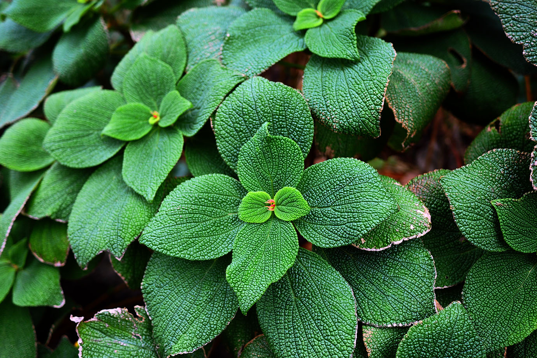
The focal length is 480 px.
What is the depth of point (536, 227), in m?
0.29
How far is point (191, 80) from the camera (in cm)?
35.7
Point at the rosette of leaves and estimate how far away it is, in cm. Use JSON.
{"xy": [268, 213], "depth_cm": 30.0}
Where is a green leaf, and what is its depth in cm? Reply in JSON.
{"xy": [388, 281], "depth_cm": 29.9}
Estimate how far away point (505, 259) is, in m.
0.30
